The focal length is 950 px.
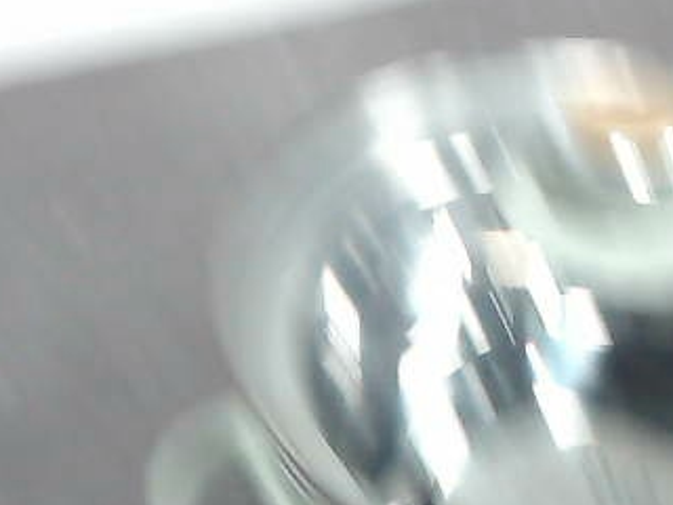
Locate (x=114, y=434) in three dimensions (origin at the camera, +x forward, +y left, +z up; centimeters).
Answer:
(46.5, 10.7, -8.8)

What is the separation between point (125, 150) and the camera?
67.5cm

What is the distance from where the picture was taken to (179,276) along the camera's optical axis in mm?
561

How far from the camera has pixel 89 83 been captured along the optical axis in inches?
29.48

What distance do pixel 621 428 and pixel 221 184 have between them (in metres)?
0.347

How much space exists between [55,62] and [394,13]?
267 mm

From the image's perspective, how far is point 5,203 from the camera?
63.5cm

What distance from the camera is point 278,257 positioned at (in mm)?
323

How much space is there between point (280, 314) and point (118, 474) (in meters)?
0.179

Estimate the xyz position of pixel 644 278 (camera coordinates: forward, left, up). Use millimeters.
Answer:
(263, -86, -7)

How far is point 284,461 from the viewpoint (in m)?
0.263

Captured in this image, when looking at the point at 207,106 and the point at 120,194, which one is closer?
the point at 120,194

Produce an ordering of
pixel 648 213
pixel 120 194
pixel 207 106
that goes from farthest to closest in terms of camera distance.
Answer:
pixel 207 106 → pixel 120 194 → pixel 648 213

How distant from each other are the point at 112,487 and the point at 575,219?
0.267 metres

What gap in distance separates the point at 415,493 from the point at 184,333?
21.0 centimetres

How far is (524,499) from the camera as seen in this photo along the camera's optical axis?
0.352 m

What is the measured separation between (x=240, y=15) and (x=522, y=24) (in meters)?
0.229

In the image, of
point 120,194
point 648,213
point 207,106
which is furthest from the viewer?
point 207,106

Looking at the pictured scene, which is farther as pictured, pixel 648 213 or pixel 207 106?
pixel 207 106

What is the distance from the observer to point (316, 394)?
293 mm

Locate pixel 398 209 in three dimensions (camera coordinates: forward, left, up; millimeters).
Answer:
(355, -23, 16)

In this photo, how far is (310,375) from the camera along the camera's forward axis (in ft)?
0.969
